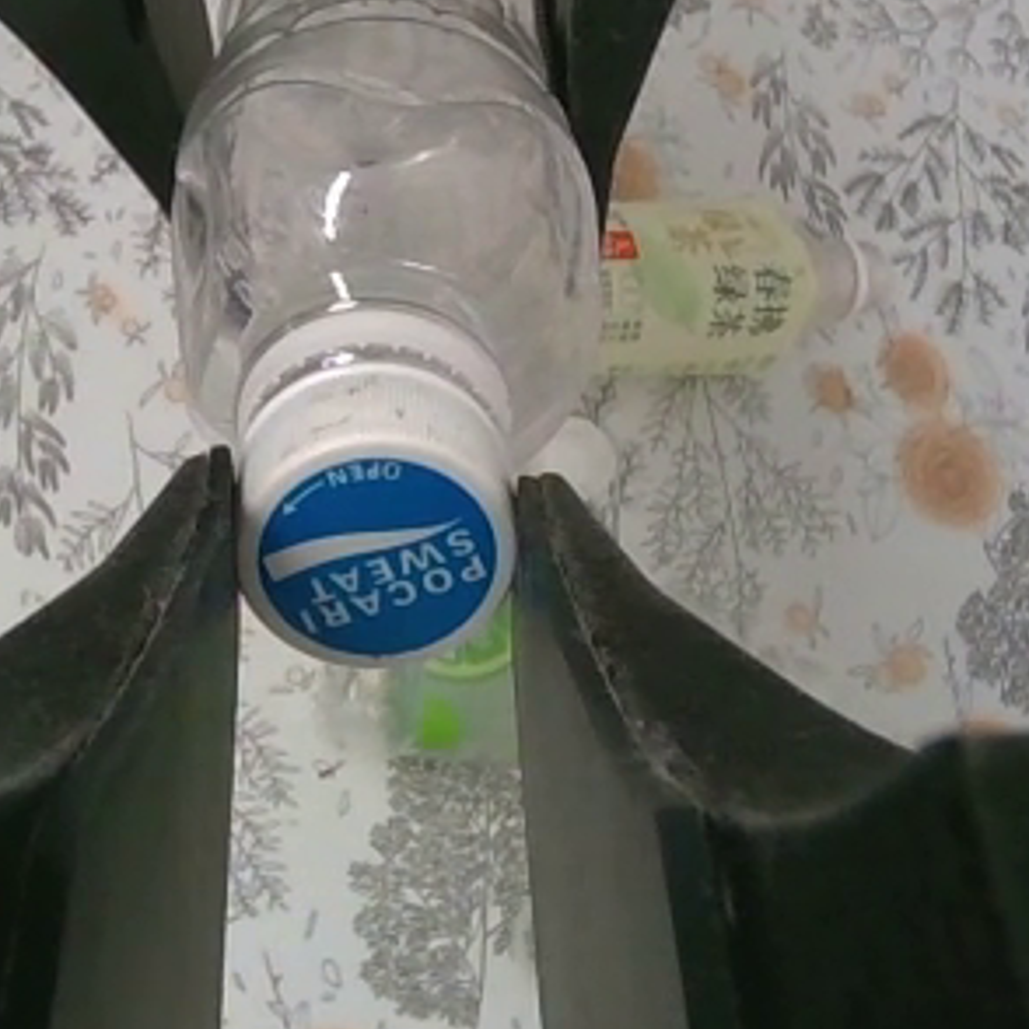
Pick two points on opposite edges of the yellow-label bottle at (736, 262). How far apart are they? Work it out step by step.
Physical size: about 6.1 cm
Edge pixels: (736, 201), (736, 372)
Apparent size = 372 - 201 = 171 px
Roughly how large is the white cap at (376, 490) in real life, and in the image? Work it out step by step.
Physical size: about 3.8 cm
Edge pixels: (376, 309), (376, 663)
Apparent size = 663 - 309 = 354 px
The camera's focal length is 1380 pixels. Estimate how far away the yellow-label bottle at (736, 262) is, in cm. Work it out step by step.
Distance = focal length * physical size / apparent size = 1380 * 6.1 / 171 = 49.2 cm
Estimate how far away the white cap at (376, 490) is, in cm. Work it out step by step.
Distance = focal length * physical size / apparent size = 1380 * 3.8 / 354 = 14.8 cm
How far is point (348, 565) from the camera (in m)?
0.139
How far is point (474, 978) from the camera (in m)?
0.421
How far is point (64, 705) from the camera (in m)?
0.082
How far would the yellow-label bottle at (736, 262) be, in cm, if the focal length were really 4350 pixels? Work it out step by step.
Distance = focal length * physical size / apparent size = 4350 * 6.1 / 171 = 155.2 cm
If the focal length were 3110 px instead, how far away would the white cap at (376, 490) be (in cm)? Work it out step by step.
Distance = focal length * physical size / apparent size = 3110 * 3.8 / 354 = 33.4 cm
